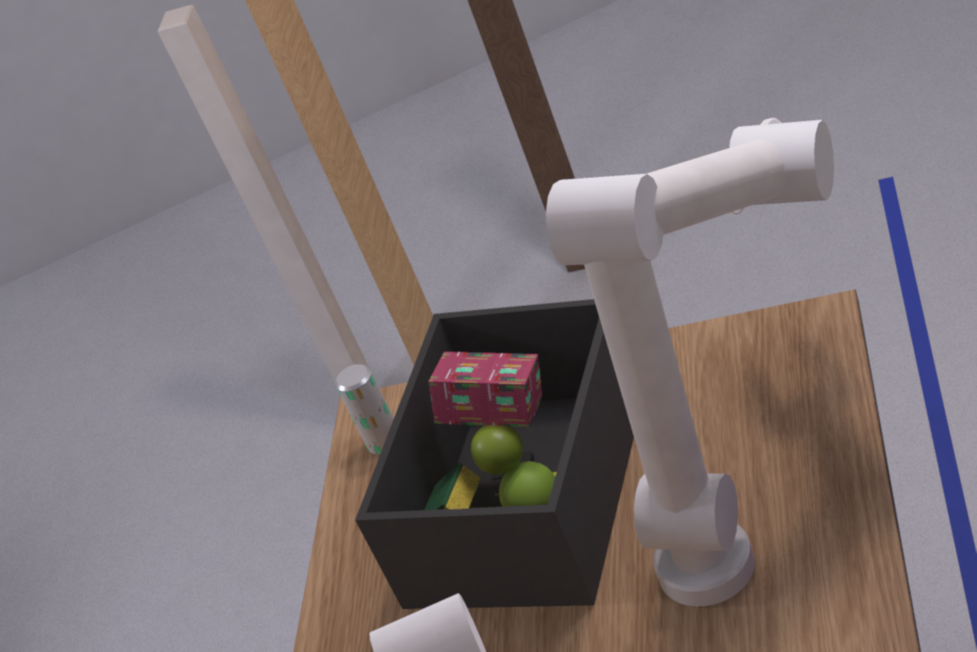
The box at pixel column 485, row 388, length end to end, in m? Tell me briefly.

Around 0.14 m, longest side.

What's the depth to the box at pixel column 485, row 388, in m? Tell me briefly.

Looks like 2.13 m.

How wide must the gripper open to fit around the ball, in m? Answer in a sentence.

That'd be about 0.07 m.

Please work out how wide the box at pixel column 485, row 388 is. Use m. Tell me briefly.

About 0.09 m across.

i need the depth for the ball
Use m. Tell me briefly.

Roughly 2.13 m.

